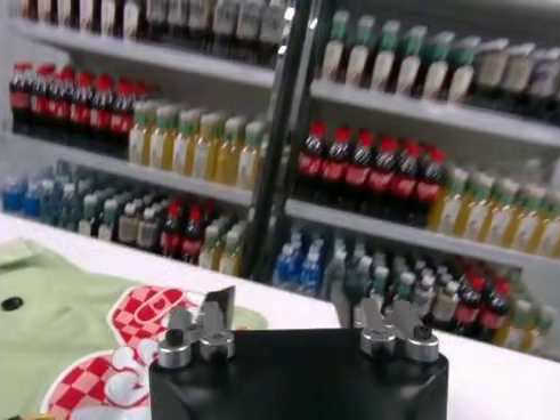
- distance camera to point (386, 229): 43 inches.
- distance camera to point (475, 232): 43 inches.
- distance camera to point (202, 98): 57 inches.
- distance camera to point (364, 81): 44 inches.
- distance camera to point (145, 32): 45 inches.
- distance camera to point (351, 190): 45 inches.
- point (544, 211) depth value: 42 inches.
